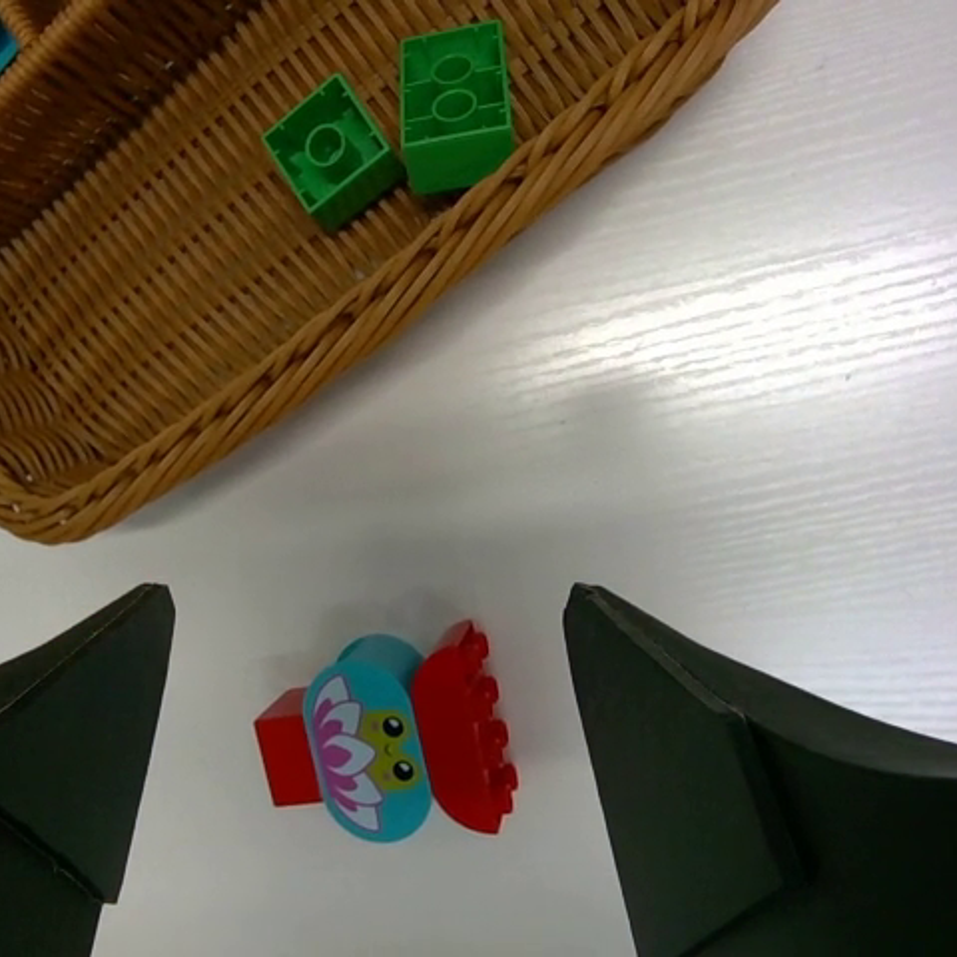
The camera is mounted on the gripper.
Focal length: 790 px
> Give the lateral move that would center the gripper on the wicker tray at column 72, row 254.
Left: 11.2 cm
> Identify whether the green brick at column 457, row 108 is left or right of the gripper in the image.
Right
> How far in front of the end effector tip, along its axis, is the wicker tray?
Roughly 18.0 cm
> By how much should the gripper move forward to bring its tips level with the green brick at column 457, row 108?
Roughly 15.5 cm
